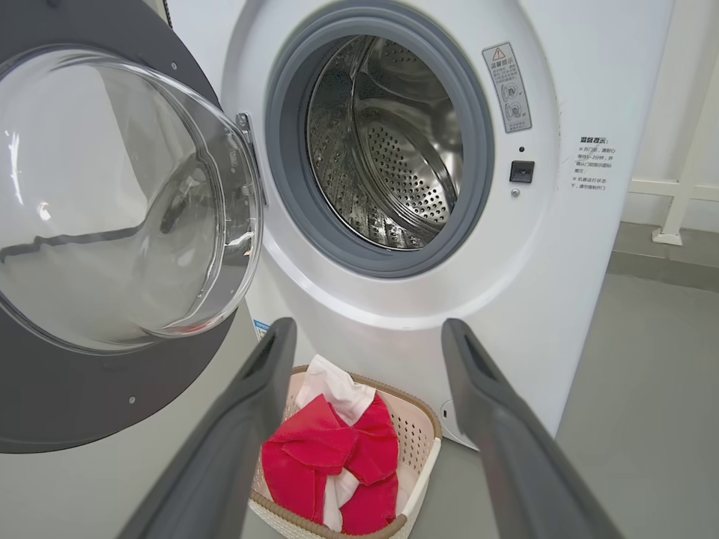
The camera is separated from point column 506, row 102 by 0.38 m.
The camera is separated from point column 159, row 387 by 0.43 m.
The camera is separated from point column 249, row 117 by 0.58 m.
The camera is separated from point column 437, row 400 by 0.59 m.
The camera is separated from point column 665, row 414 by 0.66 m.
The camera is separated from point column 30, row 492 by 0.62 m.
